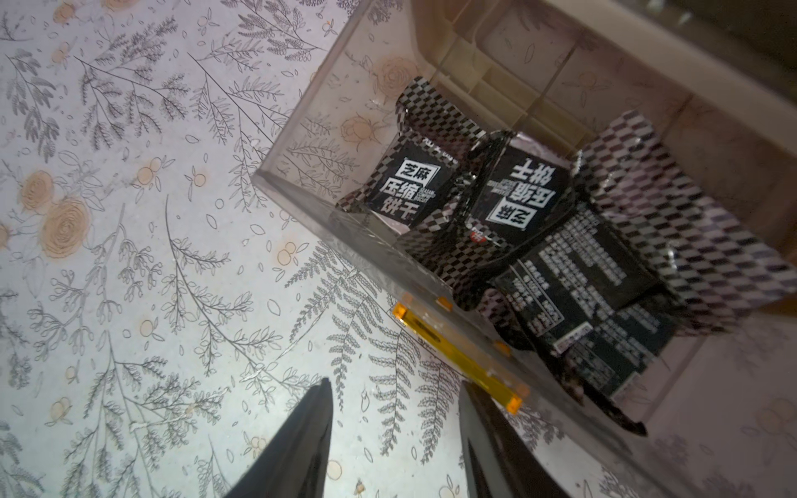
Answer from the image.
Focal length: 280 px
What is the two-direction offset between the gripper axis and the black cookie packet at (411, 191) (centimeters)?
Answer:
right: 0.7, then up: 5.1
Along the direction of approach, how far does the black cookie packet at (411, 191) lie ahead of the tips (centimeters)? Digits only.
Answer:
6.3
